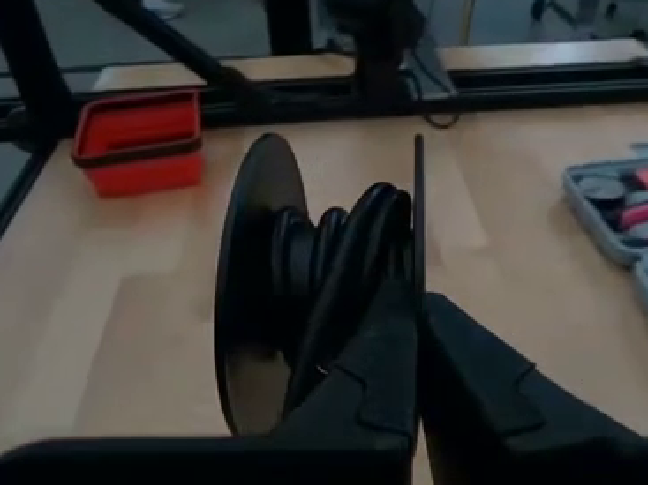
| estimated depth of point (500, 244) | 0.48 metres |
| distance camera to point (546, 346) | 0.39 metres |
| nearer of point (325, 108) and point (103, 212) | Point (103, 212) |
